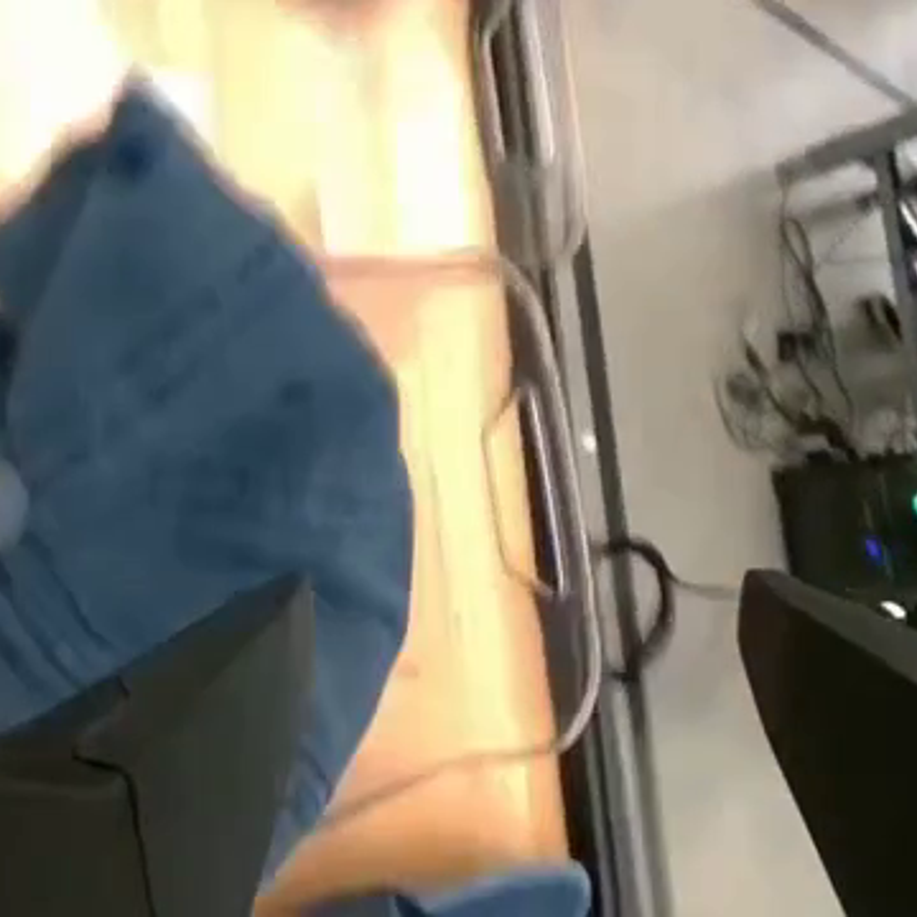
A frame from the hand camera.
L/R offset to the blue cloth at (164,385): left by 86mm
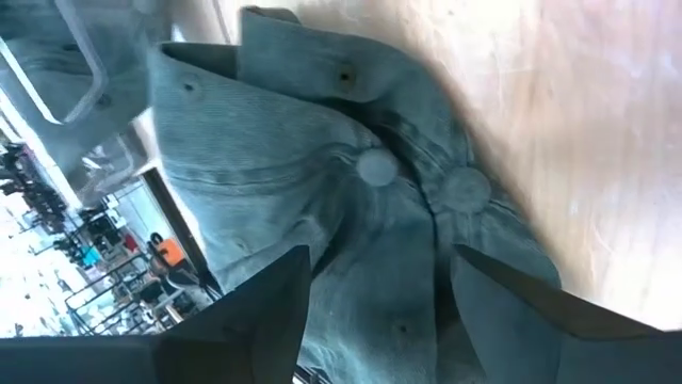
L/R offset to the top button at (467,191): right by 31mm
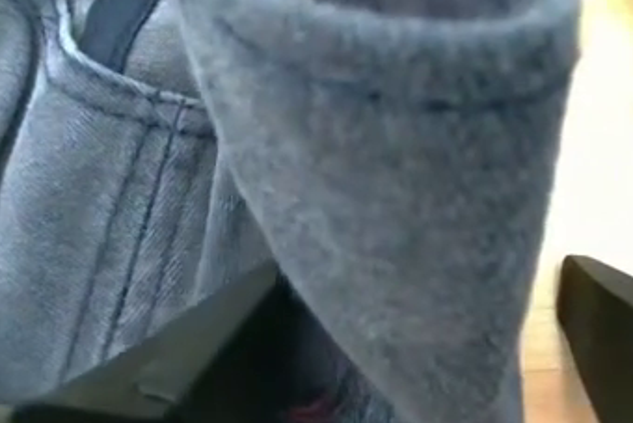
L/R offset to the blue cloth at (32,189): left by 78mm
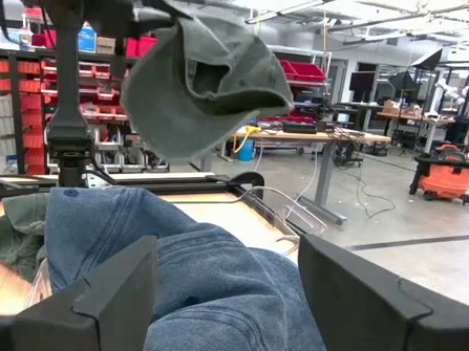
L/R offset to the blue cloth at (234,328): right by 13mm
